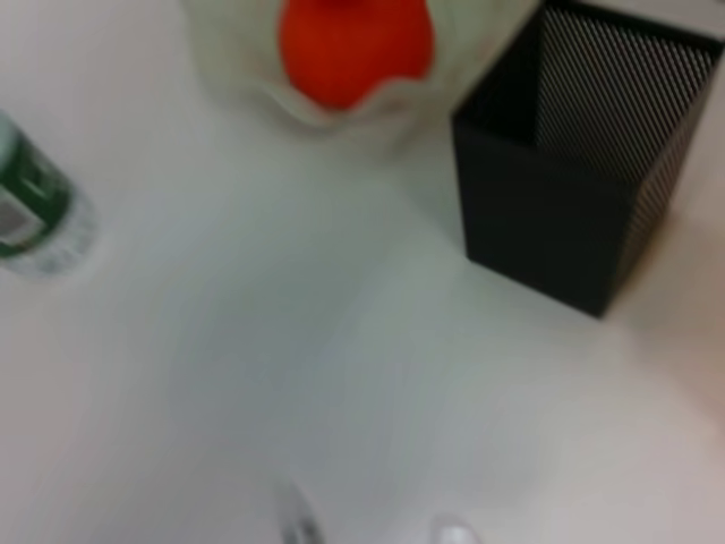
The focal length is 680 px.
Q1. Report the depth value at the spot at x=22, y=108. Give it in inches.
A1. 18.1 in

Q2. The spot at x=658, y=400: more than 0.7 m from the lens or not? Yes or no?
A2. no

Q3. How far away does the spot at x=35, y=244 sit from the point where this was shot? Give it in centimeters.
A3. 36.3 cm

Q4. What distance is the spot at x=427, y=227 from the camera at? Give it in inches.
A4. 14.0 in

